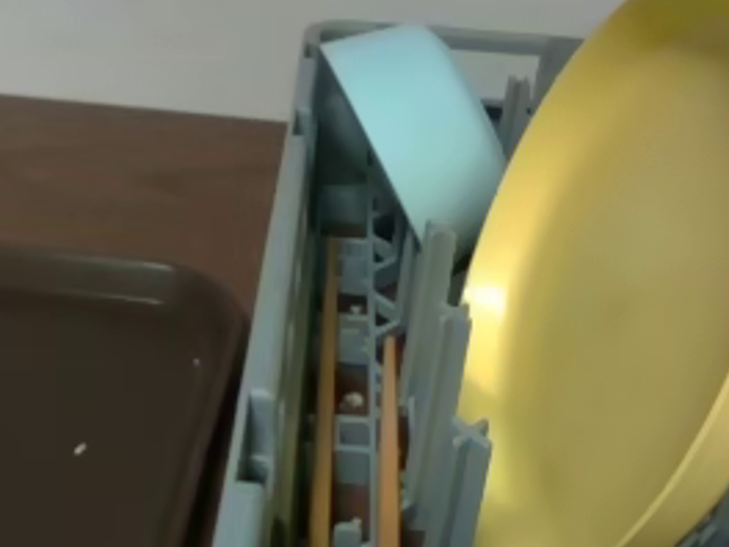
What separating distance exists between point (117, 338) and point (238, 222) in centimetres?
11.9

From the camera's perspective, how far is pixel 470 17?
0.566m

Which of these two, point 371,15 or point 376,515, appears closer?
point 376,515

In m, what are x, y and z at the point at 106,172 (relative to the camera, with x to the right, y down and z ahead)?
(-0.153, -0.060, 0.522)

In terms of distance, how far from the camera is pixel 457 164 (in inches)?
14.52

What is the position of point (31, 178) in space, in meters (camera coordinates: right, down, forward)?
(-0.193, -0.055, 0.506)

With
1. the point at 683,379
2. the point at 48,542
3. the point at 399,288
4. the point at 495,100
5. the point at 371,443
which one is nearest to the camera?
the point at 683,379

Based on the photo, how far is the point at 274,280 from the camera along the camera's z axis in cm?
26.1

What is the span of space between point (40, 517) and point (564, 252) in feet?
0.676

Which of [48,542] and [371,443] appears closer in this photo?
[48,542]

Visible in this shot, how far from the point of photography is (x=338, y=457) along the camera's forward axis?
325 mm

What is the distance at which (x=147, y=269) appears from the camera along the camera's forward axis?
0.419 m

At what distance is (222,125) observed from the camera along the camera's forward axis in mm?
596

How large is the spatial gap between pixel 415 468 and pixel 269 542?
106mm

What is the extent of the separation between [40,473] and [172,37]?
1.127ft

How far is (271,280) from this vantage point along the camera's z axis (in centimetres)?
26.1

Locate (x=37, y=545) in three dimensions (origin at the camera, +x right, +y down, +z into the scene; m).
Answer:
(-0.108, 0.090, 0.292)

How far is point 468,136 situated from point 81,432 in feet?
0.637

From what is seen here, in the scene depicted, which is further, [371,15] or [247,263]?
[371,15]

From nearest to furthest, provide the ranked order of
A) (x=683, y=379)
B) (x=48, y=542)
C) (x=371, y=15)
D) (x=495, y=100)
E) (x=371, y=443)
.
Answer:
(x=683, y=379)
(x=48, y=542)
(x=371, y=443)
(x=495, y=100)
(x=371, y=15)

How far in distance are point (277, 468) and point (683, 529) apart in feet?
0.325

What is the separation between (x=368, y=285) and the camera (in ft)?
1.375

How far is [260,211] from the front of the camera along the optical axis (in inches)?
19.65
